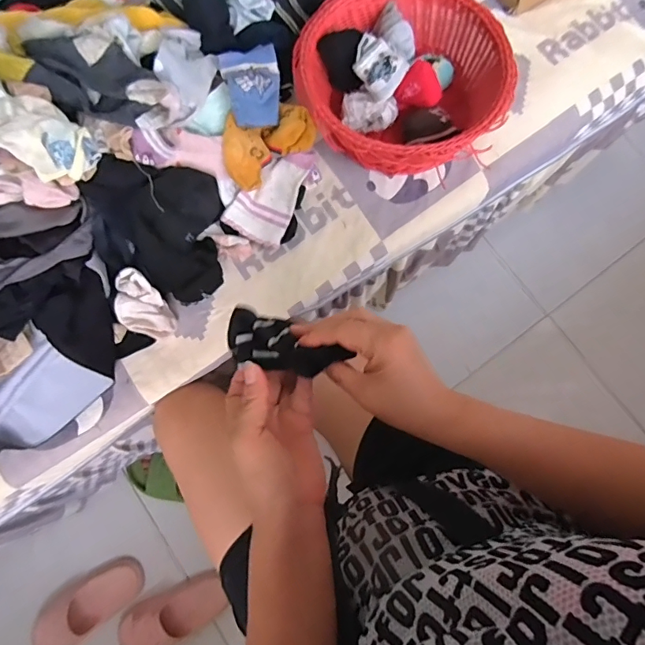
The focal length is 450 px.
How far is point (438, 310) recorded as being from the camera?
110.2 centimetres

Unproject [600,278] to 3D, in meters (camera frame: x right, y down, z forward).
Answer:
(0.677, -0.108, 1.084)

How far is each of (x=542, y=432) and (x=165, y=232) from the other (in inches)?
17.59

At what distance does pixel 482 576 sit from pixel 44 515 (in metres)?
0.813

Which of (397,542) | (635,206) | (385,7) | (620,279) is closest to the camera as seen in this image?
(397,542)

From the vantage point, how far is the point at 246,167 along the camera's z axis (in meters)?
0.563

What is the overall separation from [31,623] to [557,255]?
4.852 ft

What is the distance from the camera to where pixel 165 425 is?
56.8 centimetres

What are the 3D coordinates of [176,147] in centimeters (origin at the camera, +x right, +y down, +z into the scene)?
(-17.8, -21.5, 54.2)

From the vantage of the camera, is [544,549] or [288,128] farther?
[288,128]

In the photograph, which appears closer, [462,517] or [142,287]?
[462,517]

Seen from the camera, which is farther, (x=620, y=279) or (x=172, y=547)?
(x=620, y=279)

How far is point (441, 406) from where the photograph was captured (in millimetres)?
354

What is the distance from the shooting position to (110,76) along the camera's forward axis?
50.1 centimetres

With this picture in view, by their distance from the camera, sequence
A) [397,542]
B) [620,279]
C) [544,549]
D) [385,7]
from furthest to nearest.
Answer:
[620,279]
[385,7]
[397,542]
[544,549]

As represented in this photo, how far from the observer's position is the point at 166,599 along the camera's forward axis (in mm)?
907

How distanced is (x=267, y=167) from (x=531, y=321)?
0.765 metres

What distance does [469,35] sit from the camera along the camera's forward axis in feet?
2.036

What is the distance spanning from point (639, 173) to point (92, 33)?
4.236 feet

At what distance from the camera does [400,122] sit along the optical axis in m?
0.633

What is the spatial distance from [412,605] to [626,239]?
1273 mm

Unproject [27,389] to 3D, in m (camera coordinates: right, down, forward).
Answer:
(-0.342, 0.077, 0.529)

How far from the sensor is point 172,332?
1.953 feet
